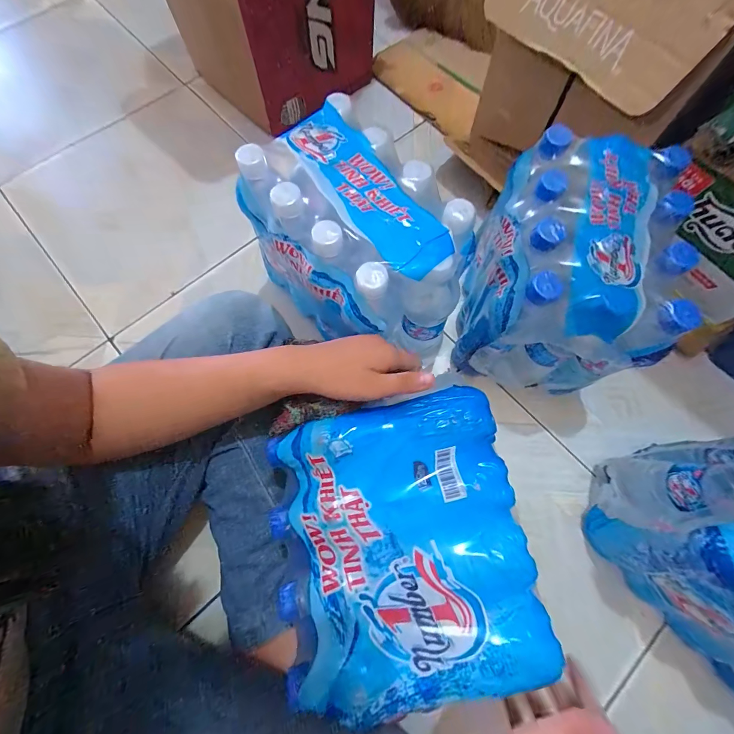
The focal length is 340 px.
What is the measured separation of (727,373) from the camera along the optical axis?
0.497 meters

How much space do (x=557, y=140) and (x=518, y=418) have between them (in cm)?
34.2

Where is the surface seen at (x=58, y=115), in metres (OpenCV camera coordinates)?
(-0.934, -0.762, 1.023)

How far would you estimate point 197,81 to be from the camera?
70.3cm

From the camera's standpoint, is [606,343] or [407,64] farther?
[407,64]

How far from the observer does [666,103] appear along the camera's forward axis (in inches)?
15.20

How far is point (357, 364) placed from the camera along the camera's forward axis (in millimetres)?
325

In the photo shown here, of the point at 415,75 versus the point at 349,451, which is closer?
the point at 349,451

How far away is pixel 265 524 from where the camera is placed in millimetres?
380

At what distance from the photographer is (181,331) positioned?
403 mm

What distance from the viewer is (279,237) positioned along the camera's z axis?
369 mm

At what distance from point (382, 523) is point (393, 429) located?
0.083 m

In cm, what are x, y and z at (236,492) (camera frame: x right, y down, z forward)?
(-14.7, 14.1, 38.0)

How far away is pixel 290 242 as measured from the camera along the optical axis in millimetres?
367

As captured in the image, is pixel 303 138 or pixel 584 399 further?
pixel 584 399

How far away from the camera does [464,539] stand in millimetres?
294

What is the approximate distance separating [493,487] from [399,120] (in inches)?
26.86

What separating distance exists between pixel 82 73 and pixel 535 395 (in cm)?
137.1

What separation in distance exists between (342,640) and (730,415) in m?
0.600

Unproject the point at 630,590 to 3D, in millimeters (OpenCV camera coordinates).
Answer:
(326, 277, 418)

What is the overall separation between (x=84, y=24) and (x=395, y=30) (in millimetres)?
720

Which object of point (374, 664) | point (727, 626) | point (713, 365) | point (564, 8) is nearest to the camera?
point (374, 664)

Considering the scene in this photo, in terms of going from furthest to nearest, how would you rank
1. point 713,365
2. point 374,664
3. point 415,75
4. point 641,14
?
point 415,75, point 713,365, point 641,14, point 374,664
